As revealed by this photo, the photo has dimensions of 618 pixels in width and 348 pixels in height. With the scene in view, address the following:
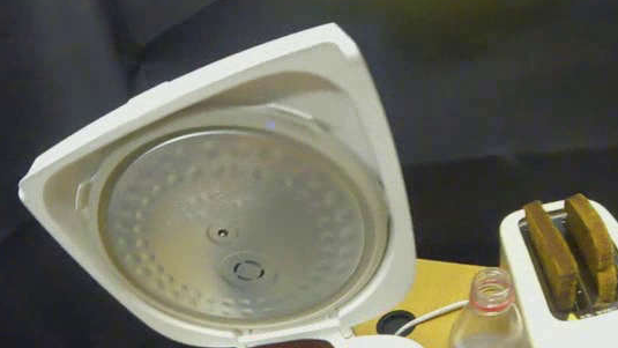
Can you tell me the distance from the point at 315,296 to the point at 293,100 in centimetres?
16.1

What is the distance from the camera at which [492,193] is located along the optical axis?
0.529m

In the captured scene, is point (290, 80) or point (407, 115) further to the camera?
point (407, 115)

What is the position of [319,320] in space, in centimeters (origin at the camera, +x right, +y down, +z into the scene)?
(1.2, 12.8, 26.9)

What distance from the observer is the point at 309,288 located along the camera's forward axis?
25.4 centimetres

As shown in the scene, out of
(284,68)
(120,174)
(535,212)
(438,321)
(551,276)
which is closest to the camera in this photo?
(284,68)

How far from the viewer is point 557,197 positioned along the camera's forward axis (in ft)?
1.402

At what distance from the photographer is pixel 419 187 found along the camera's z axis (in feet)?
1.992

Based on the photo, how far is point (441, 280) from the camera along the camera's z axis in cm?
53.6

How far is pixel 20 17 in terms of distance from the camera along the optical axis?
596 millimetres

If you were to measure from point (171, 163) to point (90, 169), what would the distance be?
0.053 metres

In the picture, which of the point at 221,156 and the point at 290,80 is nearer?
the point at 290,80

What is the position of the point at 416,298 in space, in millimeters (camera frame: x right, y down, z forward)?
(168, 203, 513)

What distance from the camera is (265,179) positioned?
0.693 feet

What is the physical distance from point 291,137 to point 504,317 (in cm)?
19.1

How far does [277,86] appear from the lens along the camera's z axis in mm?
180

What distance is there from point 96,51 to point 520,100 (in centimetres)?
90.0

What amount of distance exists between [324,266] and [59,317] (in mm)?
777

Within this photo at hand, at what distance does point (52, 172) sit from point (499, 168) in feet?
1.760

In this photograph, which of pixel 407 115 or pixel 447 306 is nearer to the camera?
pixel 447 306

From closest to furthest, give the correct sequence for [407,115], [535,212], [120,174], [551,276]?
[120,174], [551,276], [535,212], [407,115]

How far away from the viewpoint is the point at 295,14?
0.635 metres

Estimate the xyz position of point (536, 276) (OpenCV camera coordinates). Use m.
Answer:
(0.193, 0.084, 0.253)
